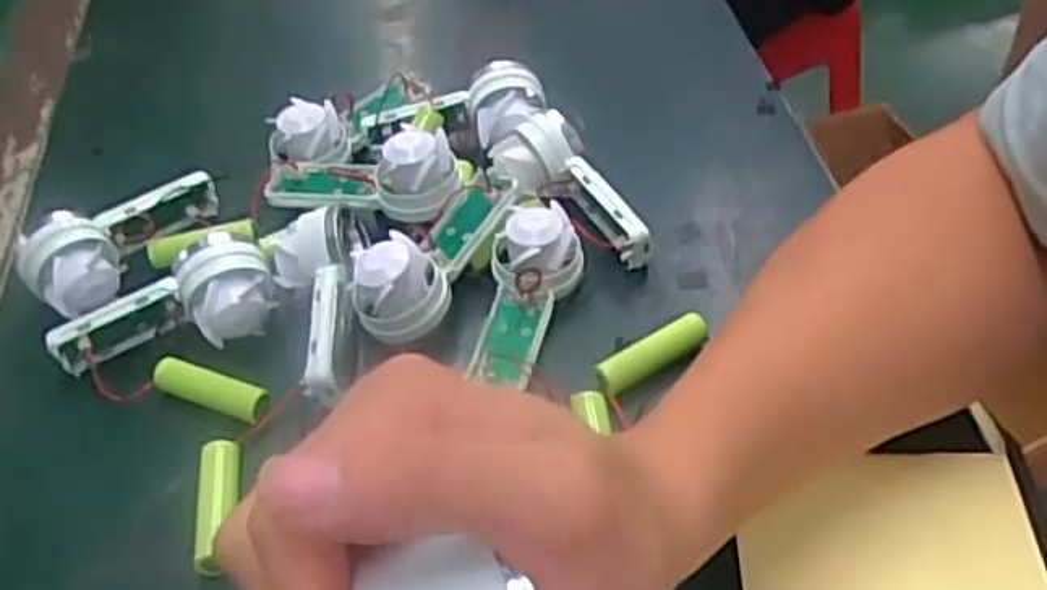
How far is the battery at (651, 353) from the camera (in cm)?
39.8
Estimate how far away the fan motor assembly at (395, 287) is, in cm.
40.8
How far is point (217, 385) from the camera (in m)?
0.39
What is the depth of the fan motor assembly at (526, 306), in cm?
41.9
